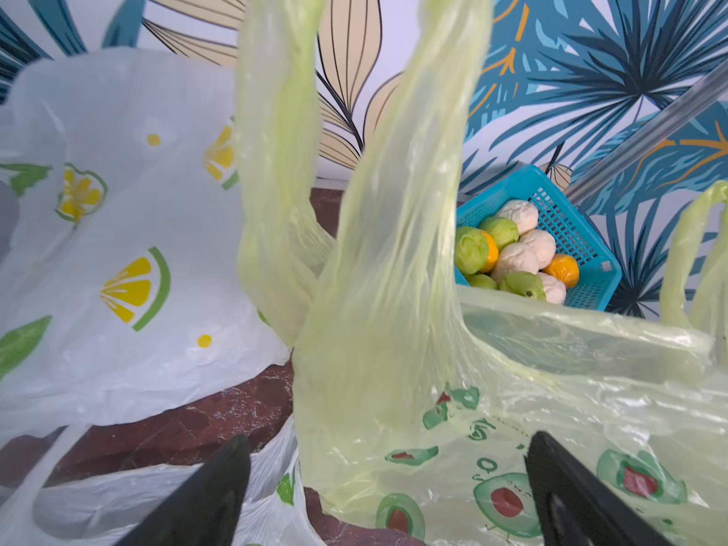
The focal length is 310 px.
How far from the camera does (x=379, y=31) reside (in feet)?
1.20

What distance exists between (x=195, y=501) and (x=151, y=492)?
318 mm

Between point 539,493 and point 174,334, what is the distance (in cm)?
29.6

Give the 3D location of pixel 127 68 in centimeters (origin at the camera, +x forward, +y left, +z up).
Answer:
(33.0, 23.7, 19.3)

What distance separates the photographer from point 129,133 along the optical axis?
33.3 cm

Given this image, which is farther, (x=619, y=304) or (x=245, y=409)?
(x=619, y=304)

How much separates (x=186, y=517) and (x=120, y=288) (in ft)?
0.89

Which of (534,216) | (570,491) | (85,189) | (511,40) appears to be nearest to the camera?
(570,491)

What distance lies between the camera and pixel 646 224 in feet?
1.95

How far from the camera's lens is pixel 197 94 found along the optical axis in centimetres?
32.4

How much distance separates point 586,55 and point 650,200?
1.144ft

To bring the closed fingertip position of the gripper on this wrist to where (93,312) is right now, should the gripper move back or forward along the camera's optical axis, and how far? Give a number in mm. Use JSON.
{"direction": "forward", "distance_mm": 175}

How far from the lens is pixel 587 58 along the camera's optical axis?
1.420 ft

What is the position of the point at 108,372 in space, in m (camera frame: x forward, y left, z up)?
(0.267, 0.205, -0.076)

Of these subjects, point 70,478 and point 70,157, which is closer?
point 70,478

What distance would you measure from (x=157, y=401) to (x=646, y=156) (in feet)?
2.96

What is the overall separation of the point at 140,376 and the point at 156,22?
32.5cm

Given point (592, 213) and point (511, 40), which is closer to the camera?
point (511, 40)

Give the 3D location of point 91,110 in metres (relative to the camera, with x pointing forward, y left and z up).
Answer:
(0.333, 0.273, 0.154)

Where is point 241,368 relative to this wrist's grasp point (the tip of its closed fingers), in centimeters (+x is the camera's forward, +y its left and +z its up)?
(22.7, 13.1, -4.1)

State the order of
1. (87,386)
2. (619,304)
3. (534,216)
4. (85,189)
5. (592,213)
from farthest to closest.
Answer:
1. (592,213)
2. (619,304)
3. (534,216)
4. (85,189)
5. (87,386)

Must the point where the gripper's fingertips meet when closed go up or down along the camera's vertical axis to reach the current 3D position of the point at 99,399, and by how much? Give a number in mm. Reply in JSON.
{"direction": "down", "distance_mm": 47}

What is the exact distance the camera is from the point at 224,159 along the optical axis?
0.31 metres

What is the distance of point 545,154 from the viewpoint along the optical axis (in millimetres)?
604

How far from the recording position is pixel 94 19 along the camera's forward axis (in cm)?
32.1

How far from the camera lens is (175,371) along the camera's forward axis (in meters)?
0.29

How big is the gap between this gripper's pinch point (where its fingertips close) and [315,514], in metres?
0.32
